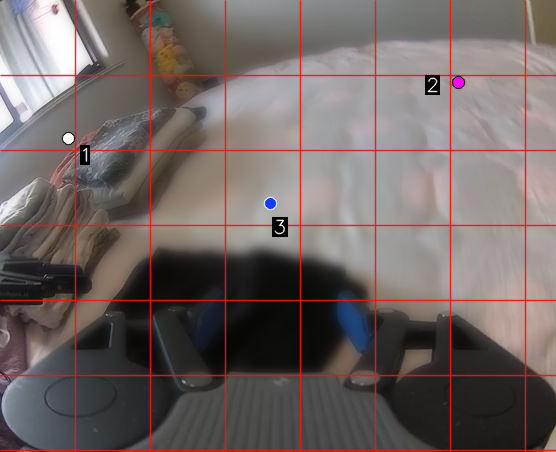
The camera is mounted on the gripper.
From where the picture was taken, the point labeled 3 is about 37.7 centimetres away.
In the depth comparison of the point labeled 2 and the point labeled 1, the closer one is the point labeled 2.
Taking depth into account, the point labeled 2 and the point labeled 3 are 47.0 centimetres apart.
